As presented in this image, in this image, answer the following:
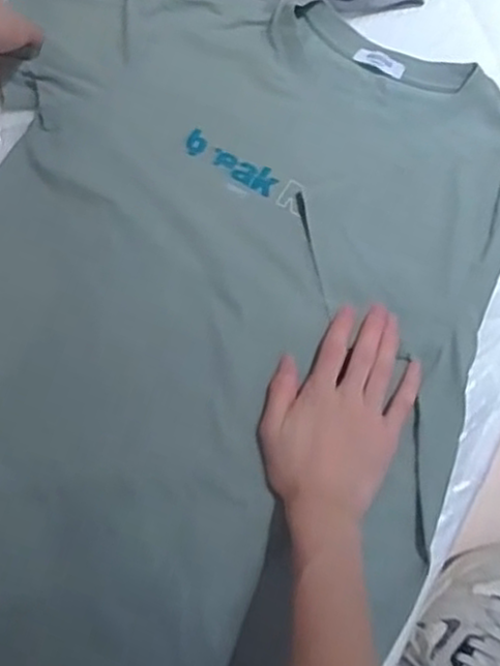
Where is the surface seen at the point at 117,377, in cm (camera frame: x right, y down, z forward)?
(-10.8, 3.4, 58.8)

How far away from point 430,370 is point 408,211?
0.13 metres

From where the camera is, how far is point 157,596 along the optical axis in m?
0.55

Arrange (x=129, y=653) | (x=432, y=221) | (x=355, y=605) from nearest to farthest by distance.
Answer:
(x=355, y=605)
(x=129, y=653)
(x=432, y=221)

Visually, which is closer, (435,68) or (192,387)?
(192,387)

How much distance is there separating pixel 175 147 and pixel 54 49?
0.16 m

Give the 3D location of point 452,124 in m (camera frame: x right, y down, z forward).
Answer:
(0.177, -0.184, 0.627)

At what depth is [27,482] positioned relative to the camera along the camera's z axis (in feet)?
1.89

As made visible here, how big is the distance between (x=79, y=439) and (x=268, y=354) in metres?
0.17

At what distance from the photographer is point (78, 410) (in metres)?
0.59

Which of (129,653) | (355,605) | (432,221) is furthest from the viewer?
(432,221)

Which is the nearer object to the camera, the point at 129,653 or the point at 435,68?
the point at 129,653

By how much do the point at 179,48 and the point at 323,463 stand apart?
38.5 cm

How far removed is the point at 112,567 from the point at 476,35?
566mm

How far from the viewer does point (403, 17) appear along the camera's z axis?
2.183ft

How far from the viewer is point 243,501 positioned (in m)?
0.56

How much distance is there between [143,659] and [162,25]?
522 mm

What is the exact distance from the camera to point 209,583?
1.801ft

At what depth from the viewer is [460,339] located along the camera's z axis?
1.960 feet

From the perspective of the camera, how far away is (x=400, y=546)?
1.878ft

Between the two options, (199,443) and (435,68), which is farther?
(435,68)

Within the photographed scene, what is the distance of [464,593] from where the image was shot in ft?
2.42

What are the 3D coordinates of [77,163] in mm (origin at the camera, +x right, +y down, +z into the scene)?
(-151, -148, 600)
